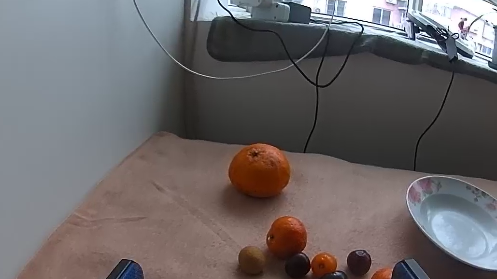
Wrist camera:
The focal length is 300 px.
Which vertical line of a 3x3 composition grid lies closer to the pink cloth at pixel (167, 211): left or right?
left
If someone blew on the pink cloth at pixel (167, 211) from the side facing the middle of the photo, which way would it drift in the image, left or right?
left
